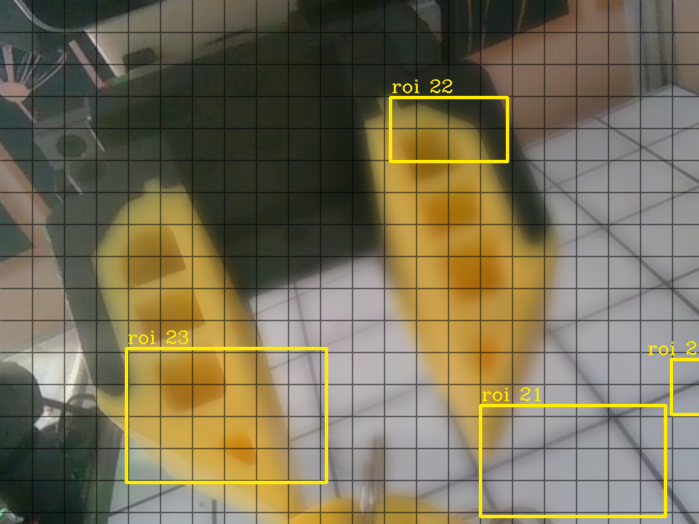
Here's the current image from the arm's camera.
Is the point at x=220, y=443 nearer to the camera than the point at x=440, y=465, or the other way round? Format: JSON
{"answer": "point at x=220, y=443"}

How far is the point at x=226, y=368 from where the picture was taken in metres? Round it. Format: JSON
{"answer_m": 0.11}

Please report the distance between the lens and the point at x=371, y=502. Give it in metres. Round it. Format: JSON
{"answer_m": 0.09}

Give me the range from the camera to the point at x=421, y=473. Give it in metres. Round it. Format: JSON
{"answer_m": 0.44}

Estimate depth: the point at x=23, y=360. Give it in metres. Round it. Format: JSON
{"answer_m": 0.79}

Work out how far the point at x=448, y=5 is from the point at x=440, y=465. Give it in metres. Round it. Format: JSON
{"answer_m": 0.36}

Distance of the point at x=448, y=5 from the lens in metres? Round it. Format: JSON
{"answer_m": 0.15}

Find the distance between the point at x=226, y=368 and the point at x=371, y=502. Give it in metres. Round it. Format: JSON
{"answer_m": 0.04}

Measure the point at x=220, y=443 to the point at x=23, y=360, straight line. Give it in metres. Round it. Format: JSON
{"answer_m": 0.80}

